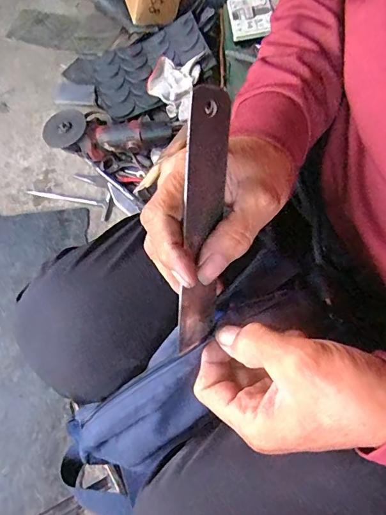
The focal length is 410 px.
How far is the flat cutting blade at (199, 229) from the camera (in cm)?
24.9
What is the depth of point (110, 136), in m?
0.828
